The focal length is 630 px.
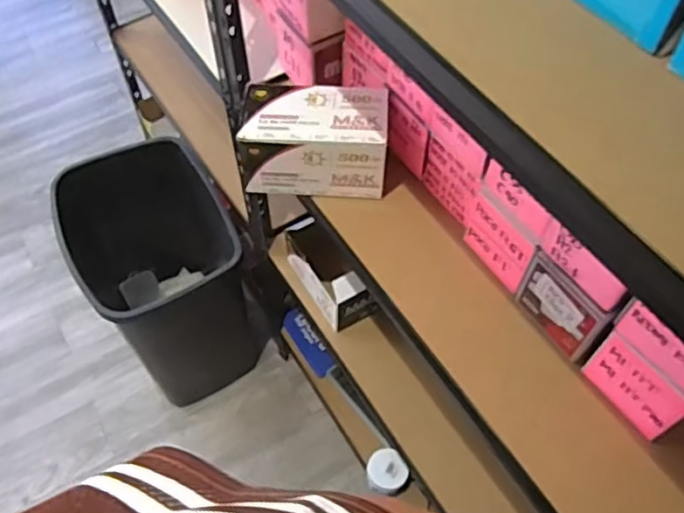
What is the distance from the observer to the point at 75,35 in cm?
224.7

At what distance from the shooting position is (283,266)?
117.7cm

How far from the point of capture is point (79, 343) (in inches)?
61.89

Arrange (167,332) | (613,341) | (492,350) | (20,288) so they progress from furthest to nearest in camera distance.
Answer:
(20,288)
(167,332)
(492,350)
(613,341)

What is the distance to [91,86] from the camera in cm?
211.3

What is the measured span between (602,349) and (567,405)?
0.272 feet

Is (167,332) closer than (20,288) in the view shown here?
Yes

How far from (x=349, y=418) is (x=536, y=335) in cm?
67.5

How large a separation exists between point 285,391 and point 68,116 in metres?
1.19

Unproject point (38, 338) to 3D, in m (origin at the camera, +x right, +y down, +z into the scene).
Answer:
(-0.780, 0.212, 1.598)

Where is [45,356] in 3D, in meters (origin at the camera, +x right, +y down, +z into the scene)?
(-0.748, 0.253, 1.573)

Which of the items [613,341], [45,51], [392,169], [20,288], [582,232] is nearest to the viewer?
[582,232]

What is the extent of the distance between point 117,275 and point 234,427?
0.47 metres

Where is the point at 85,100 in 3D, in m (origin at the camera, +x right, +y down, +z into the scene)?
(-0.846, -0.508, 2.081)

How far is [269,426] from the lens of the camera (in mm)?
1528

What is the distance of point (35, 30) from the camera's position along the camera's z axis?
7.498 ft

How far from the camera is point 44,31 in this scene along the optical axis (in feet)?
7.44

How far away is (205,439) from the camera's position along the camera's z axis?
150.0 centimetres

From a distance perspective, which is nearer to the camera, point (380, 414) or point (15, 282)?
point (380, 414)

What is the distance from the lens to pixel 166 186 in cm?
147.3

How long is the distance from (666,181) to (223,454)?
1.26 metres

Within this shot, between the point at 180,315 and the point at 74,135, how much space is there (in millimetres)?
929

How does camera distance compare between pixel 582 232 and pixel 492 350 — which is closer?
pixel 582 232
